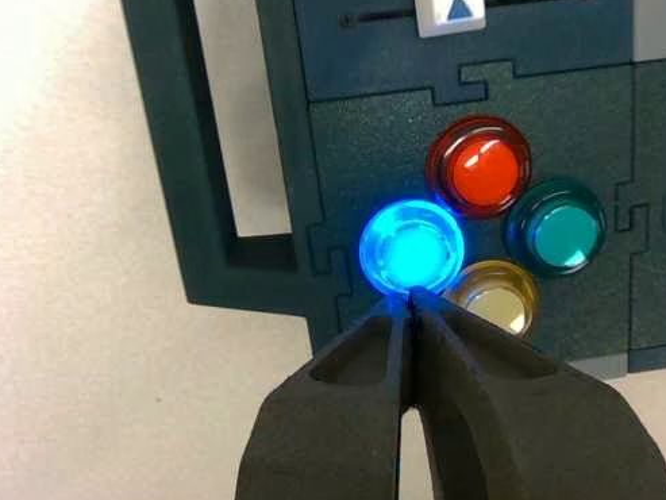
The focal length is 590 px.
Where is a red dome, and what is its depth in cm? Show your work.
Position in the image: (480, 168)
Edges: (444, 131), (519, 197)
Apparent span = √((519 - 444)² + (197 - 131)²) = 100 px
Real span ≈ 3.0 cm
Depth = focal length · real span / apparent span = 590 · 3.0 / 100 = 17.7 cm
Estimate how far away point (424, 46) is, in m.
0.169
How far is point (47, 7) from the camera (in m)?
0.239
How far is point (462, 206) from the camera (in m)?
0.177
